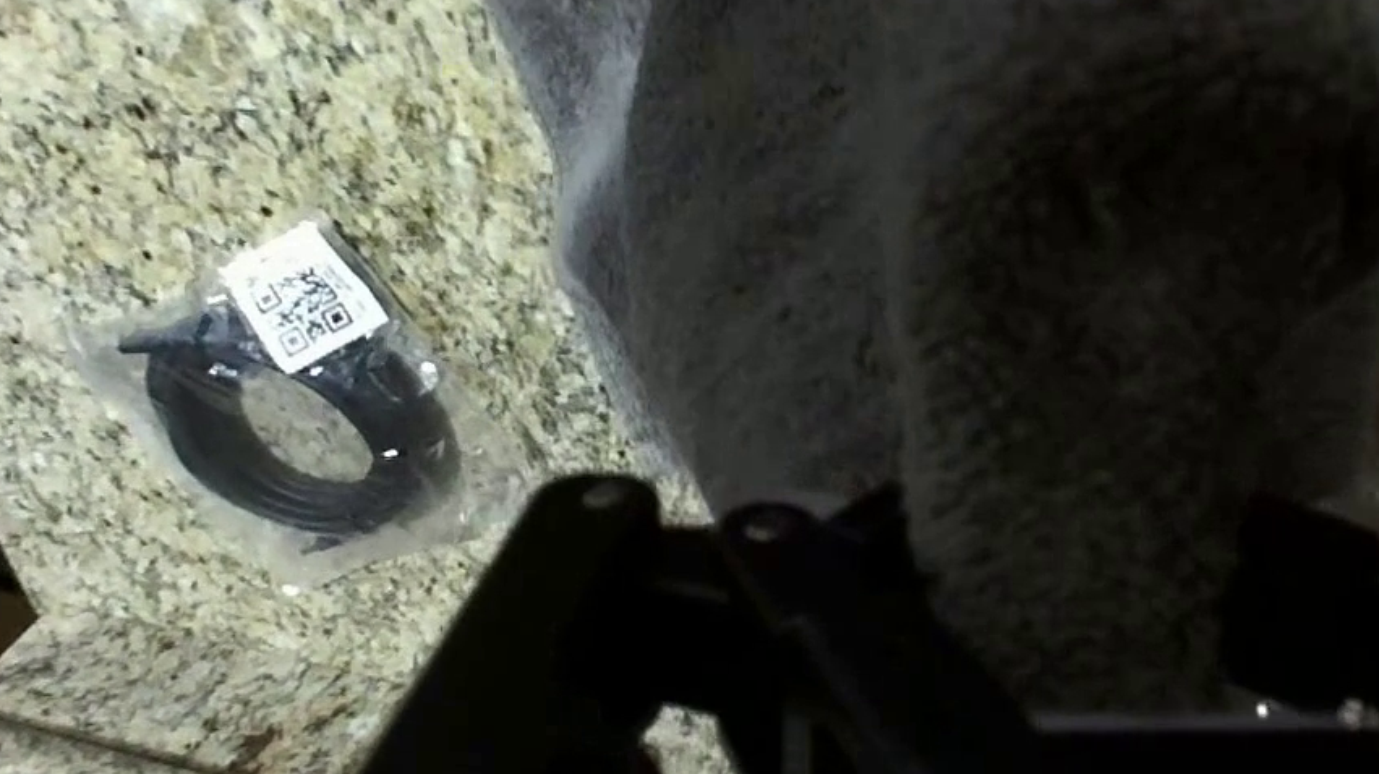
<question>Keeping the white label near (305, 298) where it is, which way must the grey towel near (1068, 72) be moved to reach it, right or left?</question>
<answer>Left</answer>
<question>With fingers that open to 6 centimetres, is the white label near (305, 298) too wide for the gripper to close around it?</question>
<answer>No</answer>
<question>Is the grey towel near (1068, 72) a place that the white label near (305, 298) reaches by moving closer to the camera or farther from the camera?</question>
<answer>Closer</answer>
